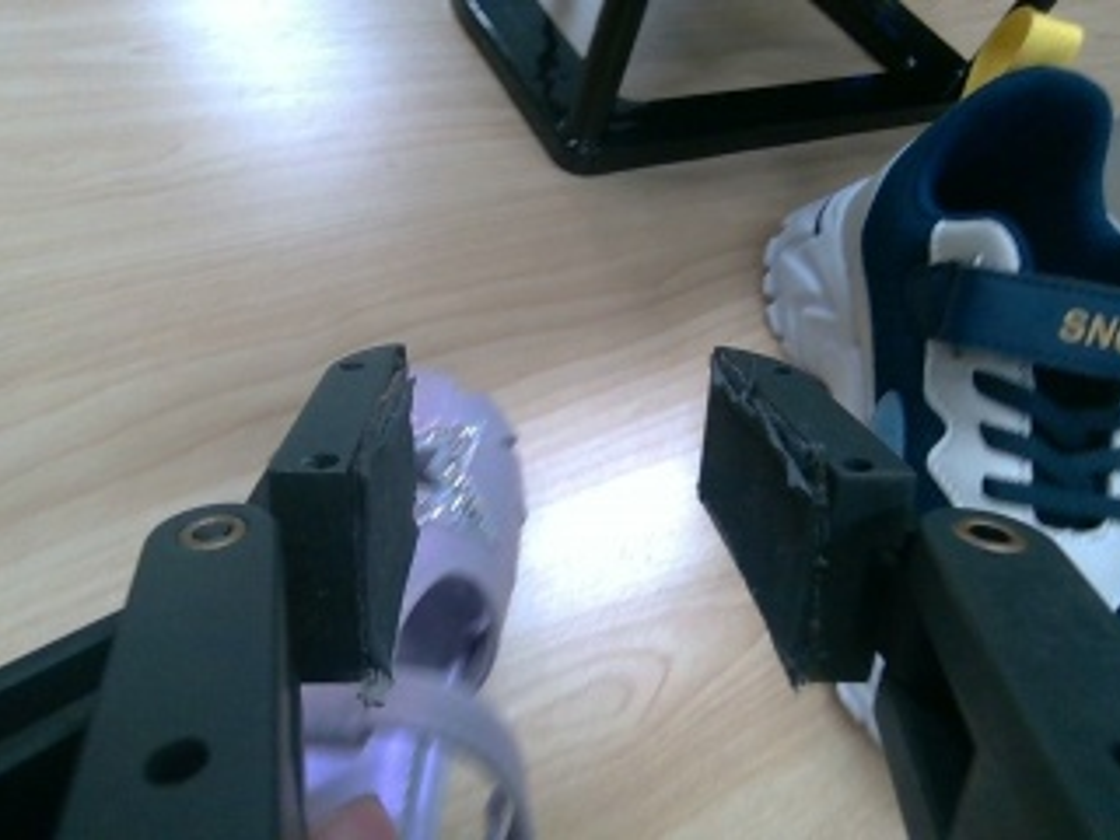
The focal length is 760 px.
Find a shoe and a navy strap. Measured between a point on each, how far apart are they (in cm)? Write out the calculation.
Shoe: pixel (981, 320), depth ~ 18.6 cm
Navy strap: pixel (1058, 323), depth ~ 18.1 cm
Gap in the image plane ~ 1.6 cm
Depth gap = 18.6 - 18.1 = 0.5 cm
Straight-line distance = sqrt(gap in the image plane**2 + depth gap**2) = sqrt(1.6**2 + 0.5**2) = 1.7 cm
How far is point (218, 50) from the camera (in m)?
0.32
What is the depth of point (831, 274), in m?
0.26
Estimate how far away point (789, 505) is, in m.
0.09
